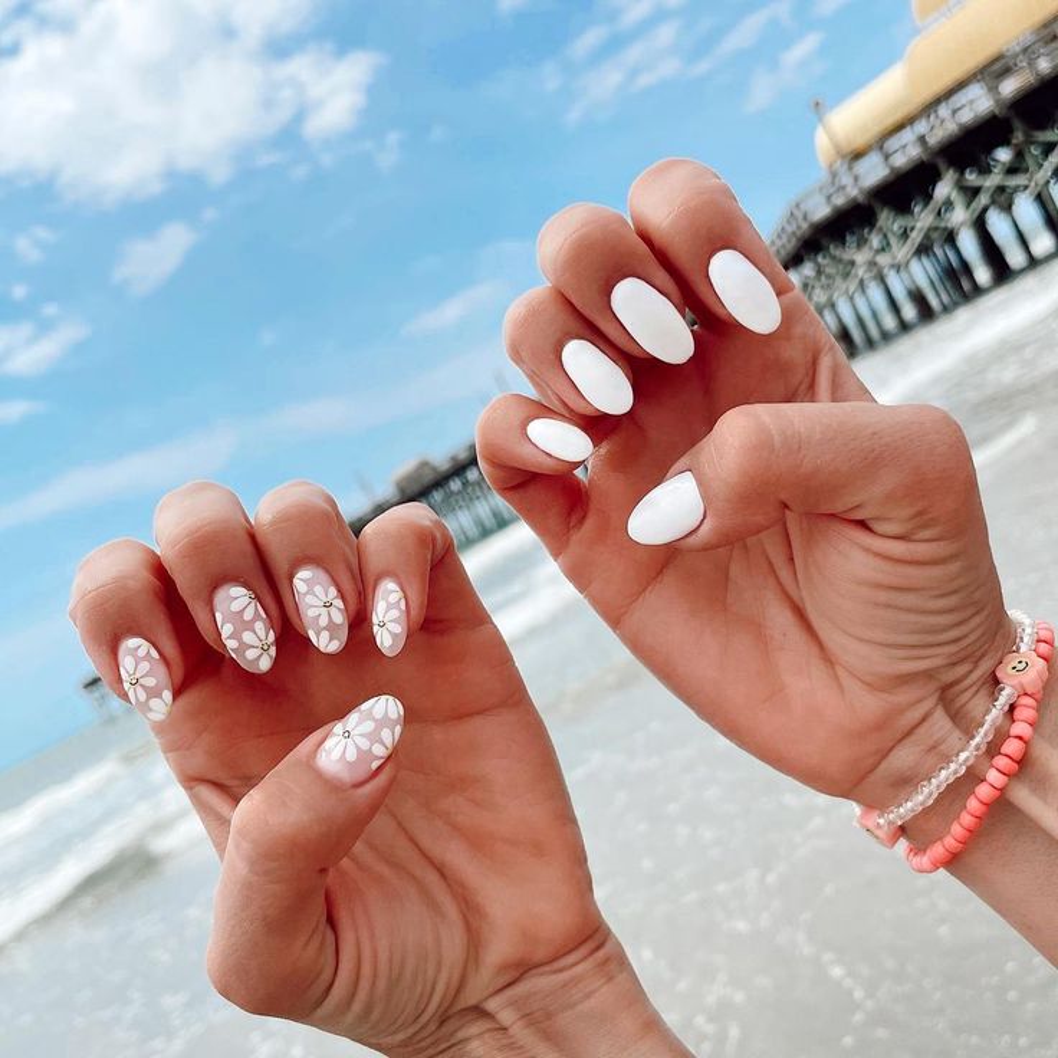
How far do you reckon the white beaded bracelet located at (972, 745) is from the beaded bracelet located at (1002, 766)? My estimate is 0.7 cm.
What is the distance between the camera and the beaded bracelet located at (1002, 766)? The depth is 27.9 cm.
Report the depth value at the white beaded bracelet located at (972, 745). About 28.4 cm.
